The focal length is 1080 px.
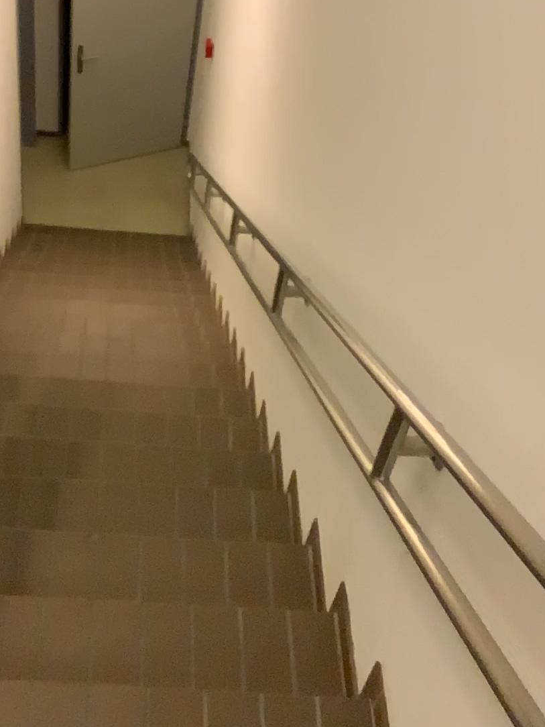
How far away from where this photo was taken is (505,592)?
1464 mm

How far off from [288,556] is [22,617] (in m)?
0.72

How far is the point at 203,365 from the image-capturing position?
4.22 metres

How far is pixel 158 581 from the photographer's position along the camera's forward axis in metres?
2.51

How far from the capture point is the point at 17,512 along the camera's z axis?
276cm

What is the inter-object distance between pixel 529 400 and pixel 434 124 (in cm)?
69

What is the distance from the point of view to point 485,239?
64.8 inches

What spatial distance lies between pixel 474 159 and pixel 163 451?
1.79m

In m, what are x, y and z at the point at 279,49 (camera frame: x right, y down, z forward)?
(0.02, -1.12, 3.81)

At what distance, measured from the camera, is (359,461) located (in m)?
2.24

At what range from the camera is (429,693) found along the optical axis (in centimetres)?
177

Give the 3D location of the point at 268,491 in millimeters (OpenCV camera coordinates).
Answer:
(-12, 361, 3072)

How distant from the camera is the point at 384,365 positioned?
2.17 metres

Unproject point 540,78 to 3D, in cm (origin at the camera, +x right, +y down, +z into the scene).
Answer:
(36, -38, 146)

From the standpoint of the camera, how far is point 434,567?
1.67m

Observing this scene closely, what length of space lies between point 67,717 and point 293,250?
1.68 m
